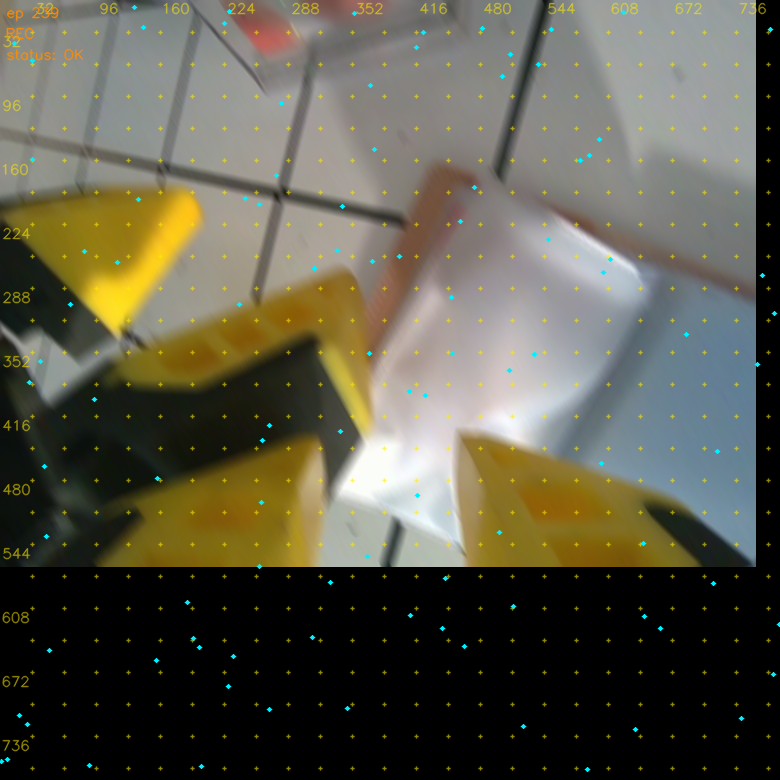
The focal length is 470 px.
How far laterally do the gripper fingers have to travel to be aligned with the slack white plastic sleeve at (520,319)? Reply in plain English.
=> Relative to the jaws, the side-to-side position of the slack white plastic sleeve at (520,319) is 43 mm right.
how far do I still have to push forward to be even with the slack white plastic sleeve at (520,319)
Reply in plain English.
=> To be level with the slack white plastic sleeve at (520,319), the gripper must still advance 61 mm.
